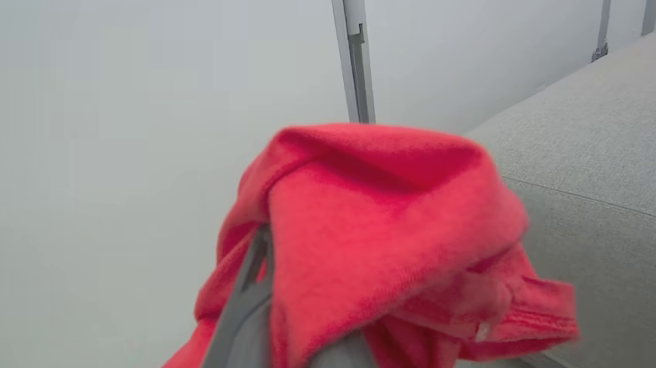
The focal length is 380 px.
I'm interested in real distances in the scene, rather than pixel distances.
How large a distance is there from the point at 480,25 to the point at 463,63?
0.094 meters

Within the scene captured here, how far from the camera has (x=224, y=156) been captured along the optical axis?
59.5 cm

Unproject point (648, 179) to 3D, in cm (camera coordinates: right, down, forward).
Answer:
(31.7, -0.4, 39.1)

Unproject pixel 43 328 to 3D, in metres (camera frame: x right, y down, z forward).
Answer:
(-0.387, 0.197, 0.468)

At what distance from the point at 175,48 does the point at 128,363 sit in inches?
19.25

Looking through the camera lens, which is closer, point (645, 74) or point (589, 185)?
point (589, 185)

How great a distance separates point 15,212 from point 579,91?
80.3cm

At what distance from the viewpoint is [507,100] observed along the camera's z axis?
1.105m

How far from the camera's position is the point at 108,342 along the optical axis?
53.2 cm

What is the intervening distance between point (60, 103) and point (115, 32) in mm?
111

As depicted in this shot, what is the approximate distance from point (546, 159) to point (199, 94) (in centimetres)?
46.2

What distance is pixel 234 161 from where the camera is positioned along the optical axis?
1.992ft

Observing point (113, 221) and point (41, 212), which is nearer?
point (41, 212)

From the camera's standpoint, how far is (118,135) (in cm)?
48.4

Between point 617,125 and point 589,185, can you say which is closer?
point 589,185

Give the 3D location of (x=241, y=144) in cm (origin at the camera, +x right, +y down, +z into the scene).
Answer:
(-14.0, -6.4, 60.9)

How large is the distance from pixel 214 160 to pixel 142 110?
0.130 m

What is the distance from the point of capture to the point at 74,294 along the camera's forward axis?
0.487 metres

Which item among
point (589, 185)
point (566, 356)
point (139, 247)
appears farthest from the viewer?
point (139, 247)

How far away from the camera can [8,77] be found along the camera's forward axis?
0.394m

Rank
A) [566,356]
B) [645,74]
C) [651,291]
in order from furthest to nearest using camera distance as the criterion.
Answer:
[645,74] > [566,356] > [651,291]

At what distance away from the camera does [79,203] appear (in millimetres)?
469

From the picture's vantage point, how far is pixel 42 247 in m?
0.449
